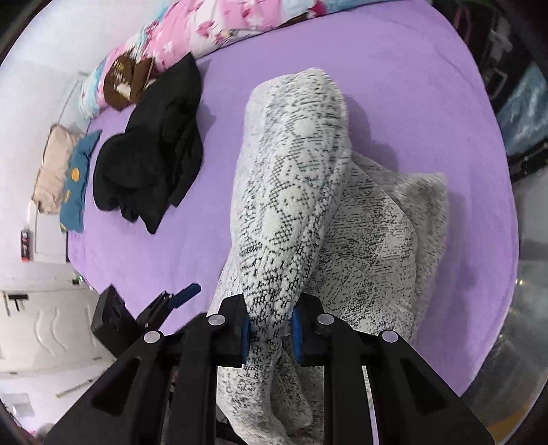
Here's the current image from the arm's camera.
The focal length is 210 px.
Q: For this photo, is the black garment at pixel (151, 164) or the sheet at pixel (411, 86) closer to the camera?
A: the sheet
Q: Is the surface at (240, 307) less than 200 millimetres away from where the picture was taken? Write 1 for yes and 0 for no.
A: 1
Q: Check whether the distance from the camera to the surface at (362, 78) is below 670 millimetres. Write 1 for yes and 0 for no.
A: 1
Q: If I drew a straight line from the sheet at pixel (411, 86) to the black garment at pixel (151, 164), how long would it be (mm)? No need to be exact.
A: 554 millimetres
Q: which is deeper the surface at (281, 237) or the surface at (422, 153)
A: the surface at (422, 153)
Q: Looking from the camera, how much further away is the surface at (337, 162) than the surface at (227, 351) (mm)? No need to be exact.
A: 41 millimetres
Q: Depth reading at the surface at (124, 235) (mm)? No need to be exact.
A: 595 millimetres
